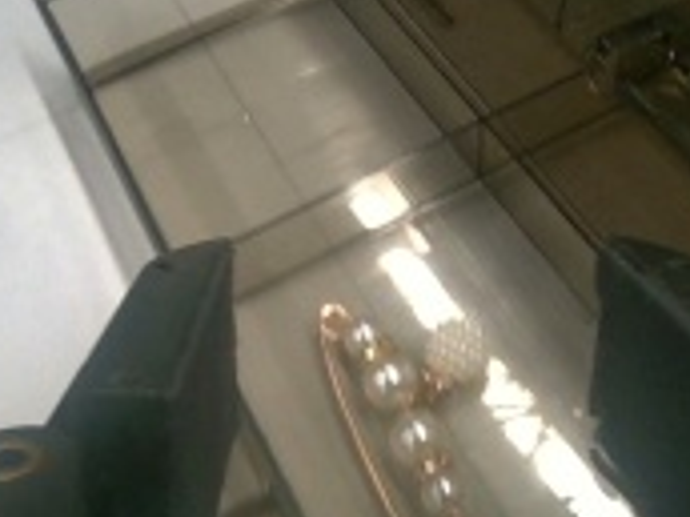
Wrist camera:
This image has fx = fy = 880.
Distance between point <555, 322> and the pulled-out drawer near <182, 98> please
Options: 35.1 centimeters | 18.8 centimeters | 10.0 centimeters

10.0 centimeters

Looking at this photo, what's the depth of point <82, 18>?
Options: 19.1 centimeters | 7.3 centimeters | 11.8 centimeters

19.1 centimeters

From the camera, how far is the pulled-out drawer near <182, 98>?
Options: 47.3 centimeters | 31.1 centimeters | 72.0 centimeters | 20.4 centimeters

20.4 centimeters

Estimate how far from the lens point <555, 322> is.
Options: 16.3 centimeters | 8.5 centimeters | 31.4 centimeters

16.3 centimeters

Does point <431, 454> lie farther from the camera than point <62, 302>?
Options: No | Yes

No

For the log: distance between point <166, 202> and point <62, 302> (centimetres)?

3.0 centimeters

